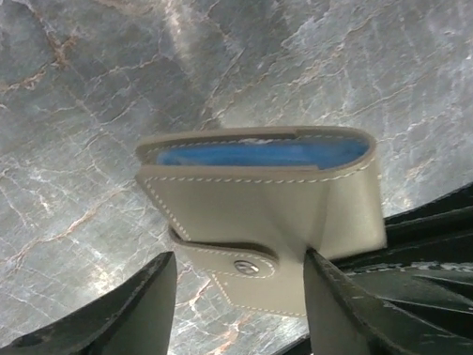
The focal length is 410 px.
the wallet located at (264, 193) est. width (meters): 0.07
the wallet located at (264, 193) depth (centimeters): 12
